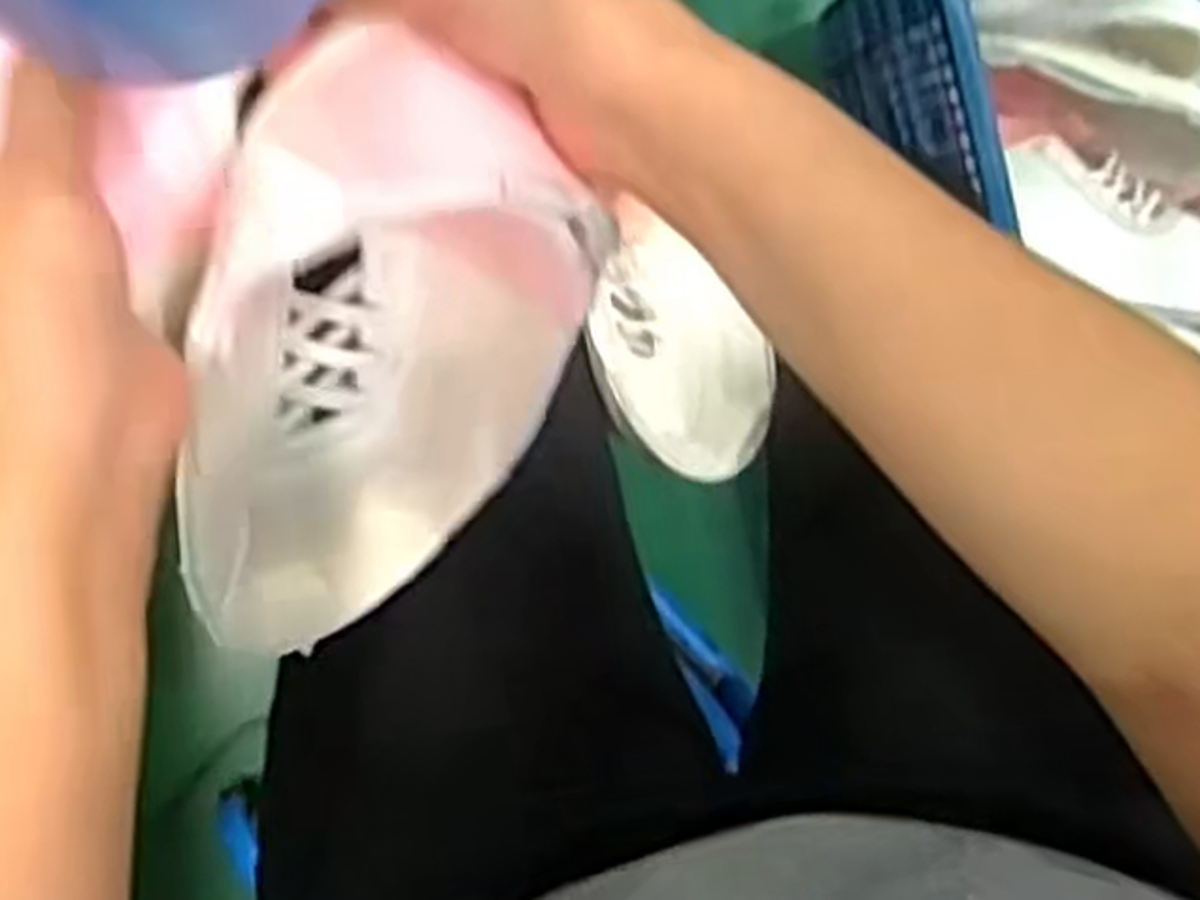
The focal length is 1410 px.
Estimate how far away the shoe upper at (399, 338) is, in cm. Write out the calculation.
Edge pixels: (447, 52), (250, 653)
Physical span: about 20.1 cm
Span in pixels = sqrt((447 - 250)^2 + (653 - 52)^2) = 632 px
Distance = focal length * physical span / span in pixels = 1410 * 20.1 / 632 = 44.8 cm
